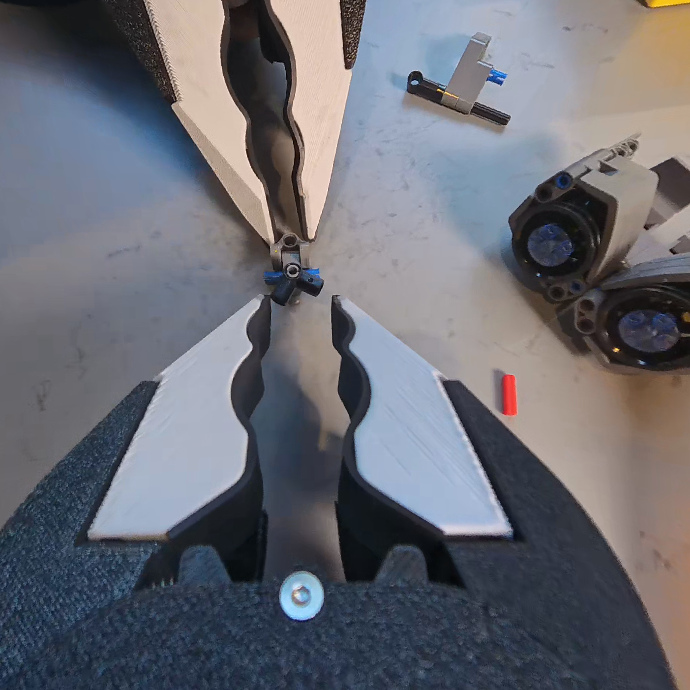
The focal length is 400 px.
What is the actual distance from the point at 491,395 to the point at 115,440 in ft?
0.450

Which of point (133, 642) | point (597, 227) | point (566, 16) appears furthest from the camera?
point (566, 16)

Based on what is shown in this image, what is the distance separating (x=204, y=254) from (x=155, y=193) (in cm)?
4.2

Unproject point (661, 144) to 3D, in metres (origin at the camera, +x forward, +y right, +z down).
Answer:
(0.210, 0.153, -0.099)

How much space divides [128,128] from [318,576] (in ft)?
0.729

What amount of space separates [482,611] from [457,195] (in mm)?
178

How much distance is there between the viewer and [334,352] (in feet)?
0.540

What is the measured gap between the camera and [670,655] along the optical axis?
14.4 cm

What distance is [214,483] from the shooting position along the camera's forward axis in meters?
0.069

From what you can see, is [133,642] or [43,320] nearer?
[133,642]

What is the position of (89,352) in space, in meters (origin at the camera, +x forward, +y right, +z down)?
(0.155, -0.107, 0.003)

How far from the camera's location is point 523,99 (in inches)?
8.37

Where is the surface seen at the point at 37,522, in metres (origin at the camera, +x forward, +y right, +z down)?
(0.060, -0.050, 0.029)

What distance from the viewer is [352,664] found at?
1.82 inches

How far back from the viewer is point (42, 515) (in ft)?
0.199

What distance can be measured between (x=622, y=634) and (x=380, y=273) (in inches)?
5.56

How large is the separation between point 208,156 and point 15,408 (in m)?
0.126

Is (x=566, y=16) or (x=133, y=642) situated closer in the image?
(x=133, y=642)

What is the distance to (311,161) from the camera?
15.3 cm

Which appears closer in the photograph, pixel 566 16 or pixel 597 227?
pixel 597 227

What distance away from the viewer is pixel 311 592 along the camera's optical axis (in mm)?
55

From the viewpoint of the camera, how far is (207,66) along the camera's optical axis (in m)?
0.131

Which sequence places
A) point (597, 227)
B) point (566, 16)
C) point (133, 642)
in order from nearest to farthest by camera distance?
1. point (133, 642)
2. point (597, 227)
3. point (566, 16)
